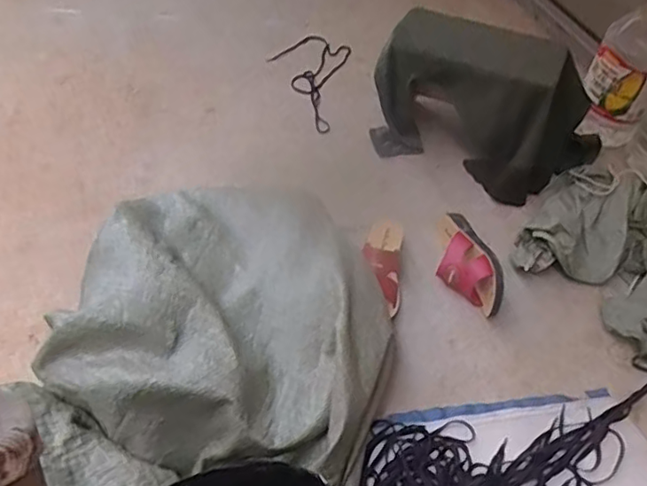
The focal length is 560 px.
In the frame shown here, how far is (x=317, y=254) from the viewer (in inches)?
33.72

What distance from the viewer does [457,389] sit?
0.90 metres

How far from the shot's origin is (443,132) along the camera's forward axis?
4.123ft

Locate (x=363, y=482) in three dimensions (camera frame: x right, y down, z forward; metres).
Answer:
(0.056, 0.330, 0.778)

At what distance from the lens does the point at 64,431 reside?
72.8 centimetres

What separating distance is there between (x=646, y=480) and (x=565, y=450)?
0.379 ft

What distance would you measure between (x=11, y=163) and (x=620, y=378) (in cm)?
125.0

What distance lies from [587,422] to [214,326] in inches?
22.96

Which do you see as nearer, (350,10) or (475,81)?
(475,81)

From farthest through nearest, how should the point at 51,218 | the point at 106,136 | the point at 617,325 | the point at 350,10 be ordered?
the point at 350,10 → the point at 106,136 → the point at 51,218 → the point at 617,325

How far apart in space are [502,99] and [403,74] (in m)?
0.21

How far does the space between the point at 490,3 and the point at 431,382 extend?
1434mm

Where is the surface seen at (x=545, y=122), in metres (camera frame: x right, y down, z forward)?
(0.447, -0.242, 1.134)

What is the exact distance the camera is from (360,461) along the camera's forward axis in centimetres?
77.6

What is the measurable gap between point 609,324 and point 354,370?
0.48m

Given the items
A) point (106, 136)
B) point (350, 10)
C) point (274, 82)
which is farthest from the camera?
point (350, 10)

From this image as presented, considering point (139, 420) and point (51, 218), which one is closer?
point (139, 420)

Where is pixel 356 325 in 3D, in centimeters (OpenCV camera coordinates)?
(4.7, 11.7, 79.4)

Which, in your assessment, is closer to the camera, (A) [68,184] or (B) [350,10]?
(A) [68,184]

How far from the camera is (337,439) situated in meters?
0.73

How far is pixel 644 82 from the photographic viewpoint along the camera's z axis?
122.0 centimetres

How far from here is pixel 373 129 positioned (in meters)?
1.32

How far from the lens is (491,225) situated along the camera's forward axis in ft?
3.82
